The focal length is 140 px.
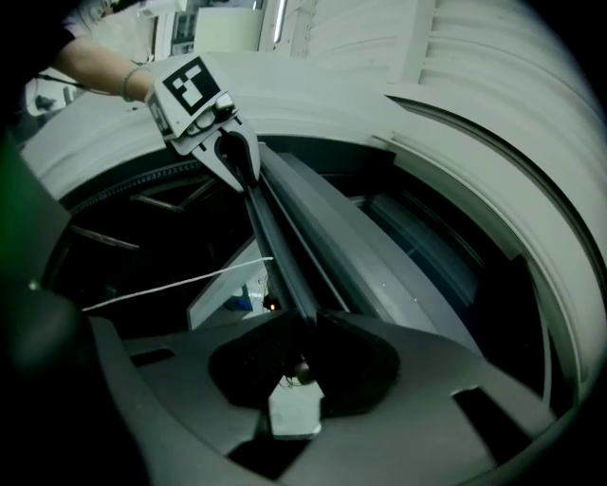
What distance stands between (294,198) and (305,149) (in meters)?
0.376

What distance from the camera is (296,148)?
41.2 cm

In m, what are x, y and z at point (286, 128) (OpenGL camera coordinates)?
(-0.057, 0.345, -0.385)

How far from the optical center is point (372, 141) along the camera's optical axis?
550mm

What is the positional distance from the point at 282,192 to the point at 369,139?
627 mm

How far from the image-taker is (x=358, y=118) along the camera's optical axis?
441 millimetres

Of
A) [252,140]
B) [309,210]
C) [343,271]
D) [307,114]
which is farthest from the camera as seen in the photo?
[307,114]

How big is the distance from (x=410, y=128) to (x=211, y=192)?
97.3 cm

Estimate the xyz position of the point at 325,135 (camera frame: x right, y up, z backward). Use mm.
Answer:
(75, 376, -454)

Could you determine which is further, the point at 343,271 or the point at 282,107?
the point at 282,107

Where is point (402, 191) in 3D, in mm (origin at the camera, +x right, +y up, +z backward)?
(494, 241, -628)

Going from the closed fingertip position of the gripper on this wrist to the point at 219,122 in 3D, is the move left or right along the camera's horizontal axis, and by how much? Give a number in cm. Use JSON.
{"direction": "left", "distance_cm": 11.2}

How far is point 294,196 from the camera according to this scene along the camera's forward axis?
151 millimetres

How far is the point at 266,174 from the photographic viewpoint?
201 mm

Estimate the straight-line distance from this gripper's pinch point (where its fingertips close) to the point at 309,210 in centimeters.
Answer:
8.8

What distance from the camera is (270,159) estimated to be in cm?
21.6

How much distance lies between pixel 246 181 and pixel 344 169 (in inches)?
18.64

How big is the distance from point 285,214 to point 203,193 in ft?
1.078

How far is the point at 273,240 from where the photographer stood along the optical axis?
0.139 meters

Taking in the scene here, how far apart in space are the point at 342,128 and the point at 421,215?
0.511 m

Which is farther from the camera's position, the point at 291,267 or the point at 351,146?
the point at 351,146

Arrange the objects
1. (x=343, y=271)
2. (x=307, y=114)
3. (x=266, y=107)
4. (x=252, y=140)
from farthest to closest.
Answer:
(x=307, y=114)
(x=266, y=107)
(x=252, y=140)
(x=343, y=271)

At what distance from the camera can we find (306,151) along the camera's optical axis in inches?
17.13

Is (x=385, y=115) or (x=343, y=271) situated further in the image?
(x=385, y=115)

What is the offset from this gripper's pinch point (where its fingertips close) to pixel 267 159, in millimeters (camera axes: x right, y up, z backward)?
(-54, 182, -108)

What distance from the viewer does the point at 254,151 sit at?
199mm
